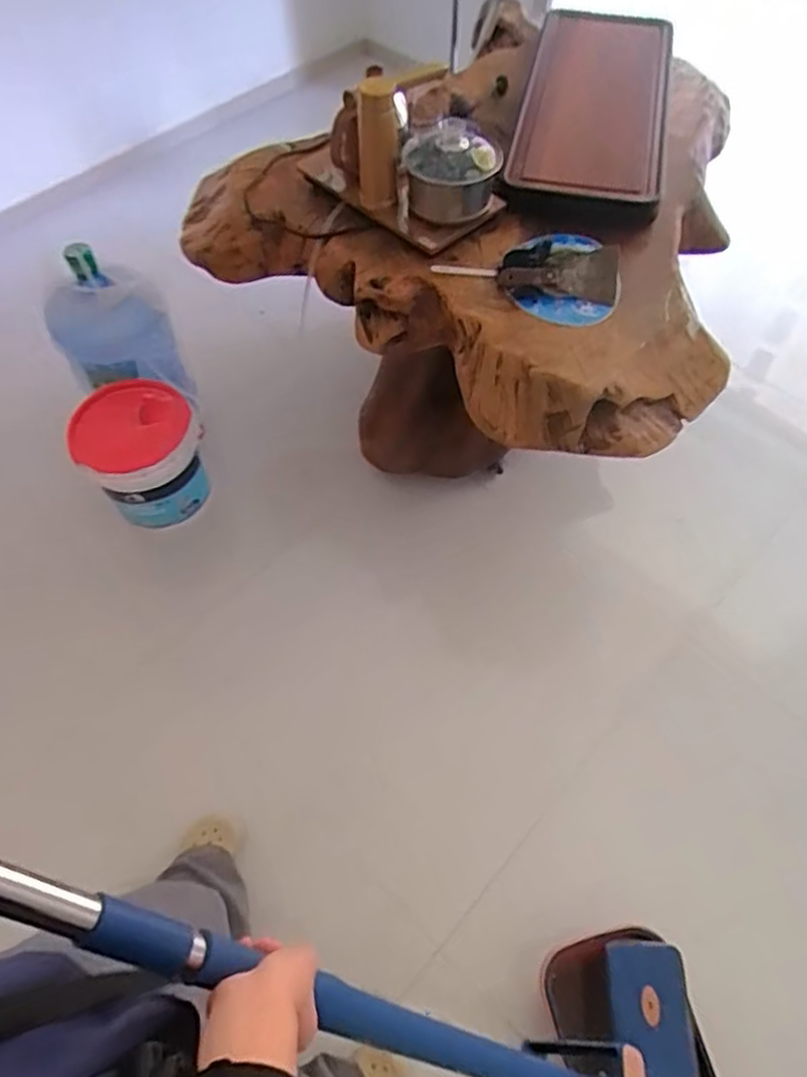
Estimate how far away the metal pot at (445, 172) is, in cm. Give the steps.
Endpoints: (451, 117), (451, 226)
True span ≈ 19.1 cm
Span in the image = 226 − 117 = 109 px
Focal length ≈ 680 px
Depth = focal length × true span / span in the image = 680 × 19.1 / 109 = 119.2 cm
